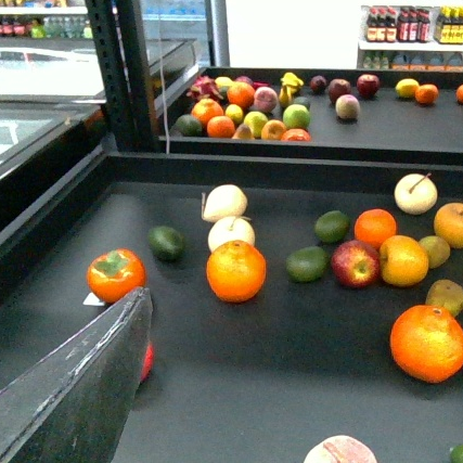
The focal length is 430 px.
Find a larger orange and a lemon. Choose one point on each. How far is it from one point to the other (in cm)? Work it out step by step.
Larger orange: at (241, 93), depth ~ 162.8 cm
Lemon: at (408, 86), depth ~ 177.8 cm
Gap across the image ~ 67.6 cm
Depth gap = 177.8 - 162.8 = 15.0 cm
Straight-line distance = sqrt(gap across the image**2 + depth gap**2) = sqrt(67.6**2 + 15.0**2) = 69.2 cm
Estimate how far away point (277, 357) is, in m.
0.621
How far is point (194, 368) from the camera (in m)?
0.608
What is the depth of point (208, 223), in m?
0.924
